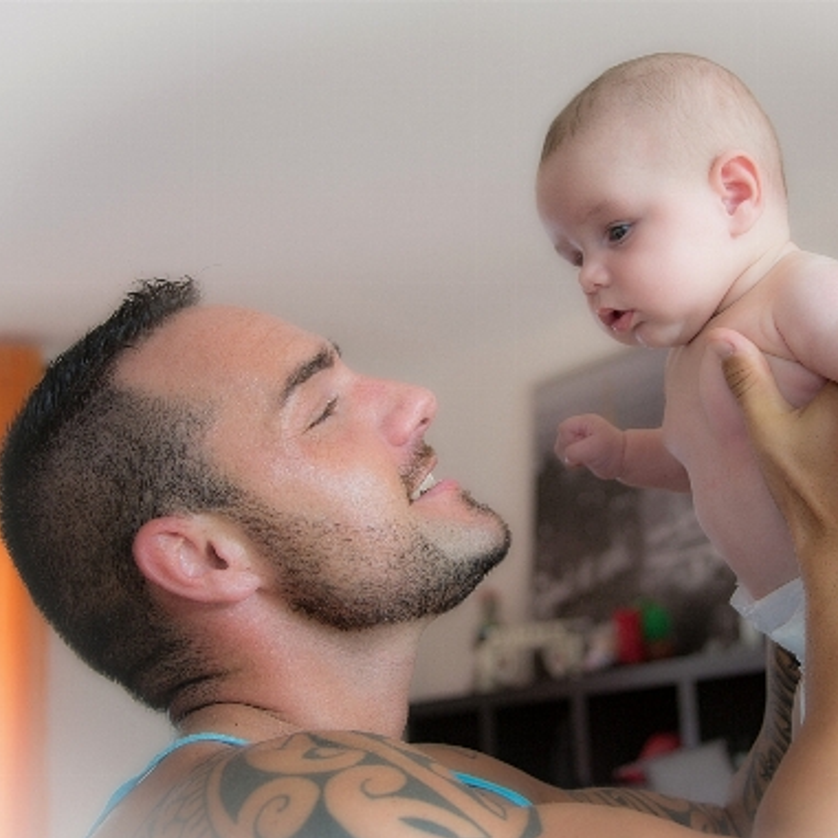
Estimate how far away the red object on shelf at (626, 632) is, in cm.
282.8
